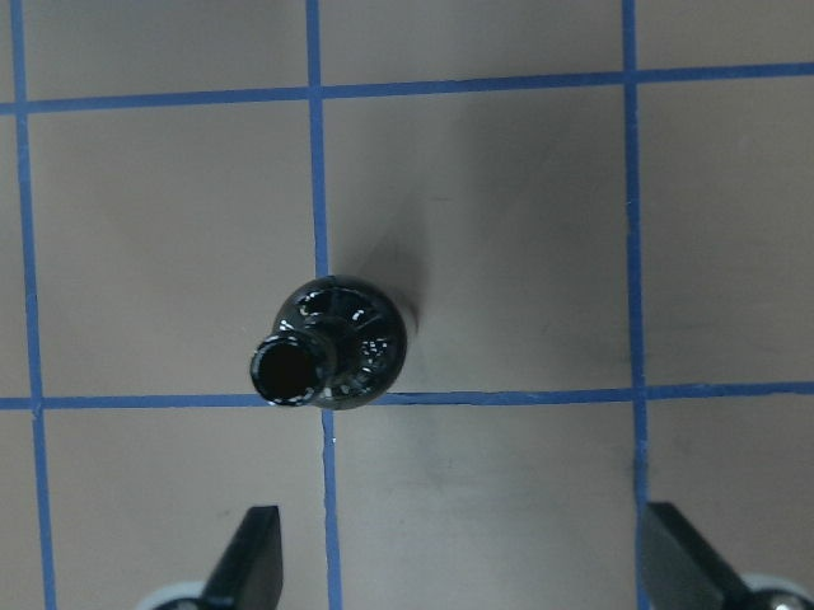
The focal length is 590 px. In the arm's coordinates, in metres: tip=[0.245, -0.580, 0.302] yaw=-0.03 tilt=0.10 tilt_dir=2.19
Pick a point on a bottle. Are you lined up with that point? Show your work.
Bottle: at (335, 348)
Where the gripper would land: (450, 370)
Gap right in the image ≈ -0.049 m
Gap up in the image ≈ 0.039 m
Image right, in the arm's axes = (cos(yaw), sin(yaw)) = (cos(-0.03), sin(-0.03)) = (1.000, -0.030)
Image up, in the arm's axes = (-sin(yaw), cos(yaw)) = (0.030, 1.000)
Move = gap right × image right + gap up × image up = -0.049 × (1.000, -0.030) + 0.039 × (0.030, 1.000) = (-0.048, 0.040) m
Target = tip + move = (0.245, -0.580) + (-0.048, 0.040) = (0.197, -0.540) m
Distance to move = √((-0.048)² + 0.040²) = 0.062 m
Lined up (within 0.02 m)? 0.062 ≥ 0.02, so no
